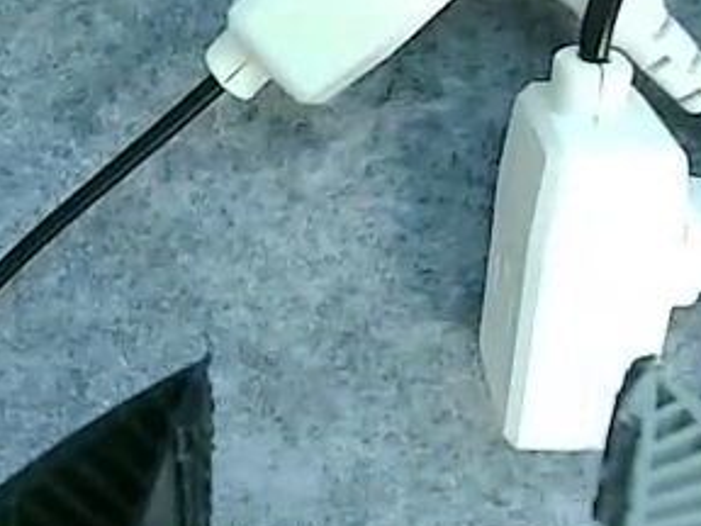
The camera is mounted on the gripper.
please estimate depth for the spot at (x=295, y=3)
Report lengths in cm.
15.0
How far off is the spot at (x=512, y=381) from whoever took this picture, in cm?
16.4
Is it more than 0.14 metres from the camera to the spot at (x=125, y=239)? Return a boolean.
True
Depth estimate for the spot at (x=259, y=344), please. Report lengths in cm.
19.8
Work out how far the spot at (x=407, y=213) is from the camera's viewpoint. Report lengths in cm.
19.0
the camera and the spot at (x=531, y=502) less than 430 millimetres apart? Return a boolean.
True
